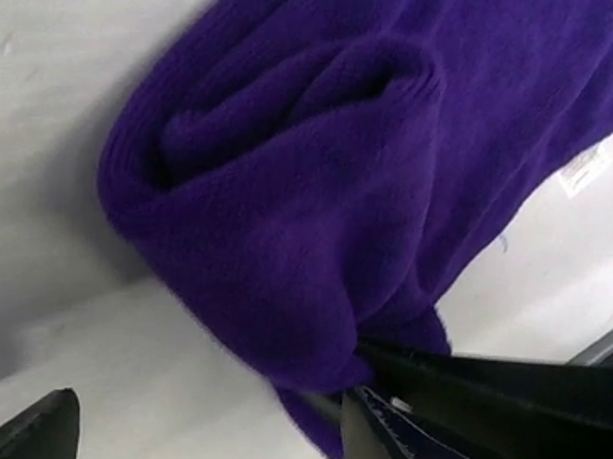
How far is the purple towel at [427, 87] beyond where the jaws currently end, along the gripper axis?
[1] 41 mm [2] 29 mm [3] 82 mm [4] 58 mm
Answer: [1] 41 mm
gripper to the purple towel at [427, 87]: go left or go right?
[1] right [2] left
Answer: [1] right
